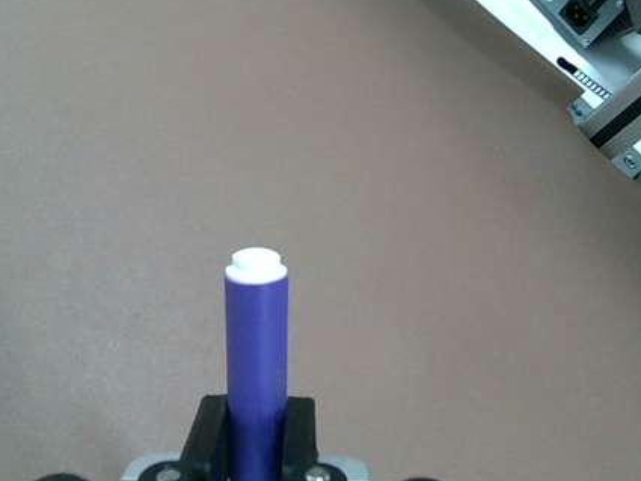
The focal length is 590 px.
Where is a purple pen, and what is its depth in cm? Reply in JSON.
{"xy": [257, 344], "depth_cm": 14.0}
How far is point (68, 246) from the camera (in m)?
0.294
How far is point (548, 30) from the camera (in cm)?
51.4
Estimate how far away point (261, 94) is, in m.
0.378
